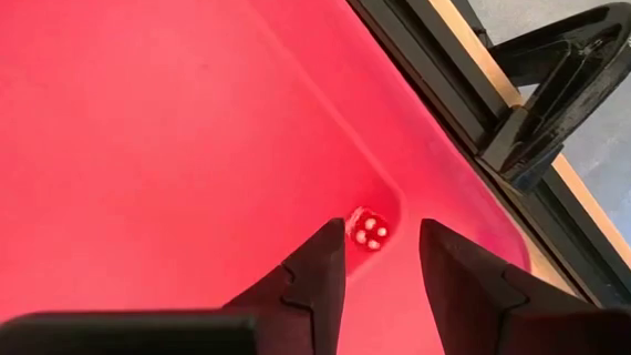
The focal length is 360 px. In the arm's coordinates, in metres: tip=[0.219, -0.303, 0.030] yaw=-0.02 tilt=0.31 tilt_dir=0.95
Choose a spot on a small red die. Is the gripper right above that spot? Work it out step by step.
Small red die: at (368, 226)
Going straight down, the gripper lands at: (361, 208)
Gap right in the picture ≈ 0.003 m
Gap up in the picture ≈ -0.008 m
Picture right, in the arm's axes = (cos(yaw), sin(yaw)) = (cos(-0.02), sin(-0.02)) = (1.000, -0.020)
Picture up, in the arm's axes = (-sin(yaw), cos(yaw)) = (0.020, 1.000)
Move = gap right × picture right + gap up × picture up = 0.003 × (1.000, -0.020) + (-0.008) × (0.020, 1.000) = (0.003, -0.008) m
New position = tip + move = (0.219, -0.303) + (0.003, -0.008) = (0.222, -0.311) m
Distance to move = √(0.003² + (-0.008)²) = 0.009 m
Lined up (within 0.02 m)? 0.009 < 0.02, so yes
